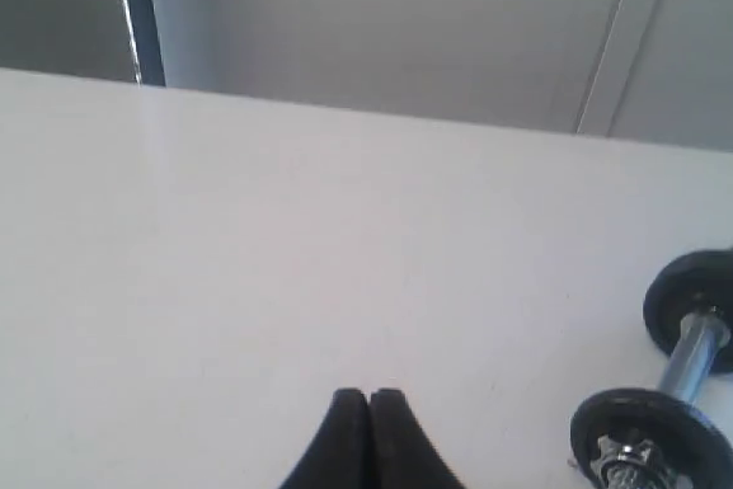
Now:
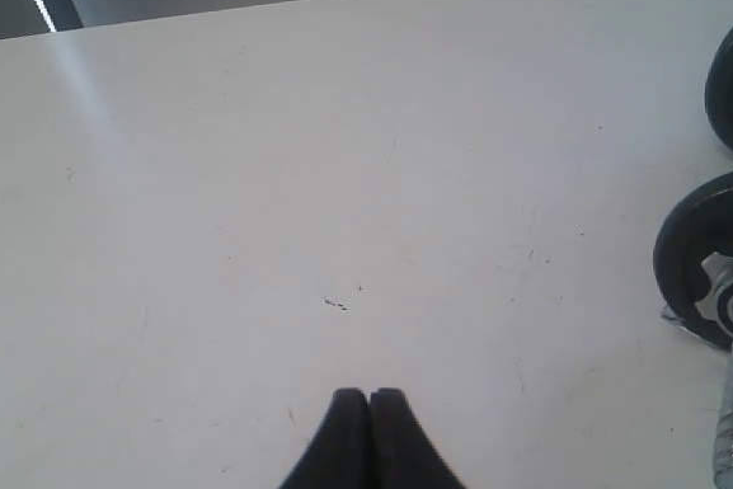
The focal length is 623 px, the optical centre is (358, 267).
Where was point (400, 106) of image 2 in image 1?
[424, 229]
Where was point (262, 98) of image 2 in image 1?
[317, 191]
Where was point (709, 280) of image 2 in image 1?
[600, 451]
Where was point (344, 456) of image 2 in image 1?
on the gripper
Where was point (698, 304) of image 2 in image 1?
[591, 462]
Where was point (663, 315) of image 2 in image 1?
[569, 461]
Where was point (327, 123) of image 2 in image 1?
[364, 230]
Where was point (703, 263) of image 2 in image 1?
[598, 439]
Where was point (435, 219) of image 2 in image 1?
[430, 338]
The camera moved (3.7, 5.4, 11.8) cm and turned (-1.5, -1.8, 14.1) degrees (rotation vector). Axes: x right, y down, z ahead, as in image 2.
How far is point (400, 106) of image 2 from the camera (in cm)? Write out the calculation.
Match in image 1: (424, 229)
Lens distortion: small
Without the rotation = (424, 229) rotated by (1.5, 1.8, -14.1) degrees = (431, 195)
Shift in y = 195 − 106 = 89 px
Pixels from centre = 195 − 267 = -72 px
Depth = (focal length × move down − pixels from centre × move ahead) / shift = (623 × 5.4 − (-72) × 11.8) / 89 = (3364.2 − (-849.6)) / 89 = 4213.8 / 89 = 47.3 cm
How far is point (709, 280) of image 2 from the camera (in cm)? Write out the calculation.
Match in image 1: (600, 451)
Lens distortion: small
Without the rotation = (600, 451) rotated by (1.5, 1.8, -14.1) degrees = (657, 369)
Shift in y = 369 − 280 = 89 px
Pixels from centre = 369 − 267 = 102 px
Depth = (focal length × move down − pixels from centre × move ahead) / shift = (623 × 5.4 − 102 × 11.8) / 89 = (3364.2 − 1203.6) / 89 = 2160.6 / 89 = 24.3 cm
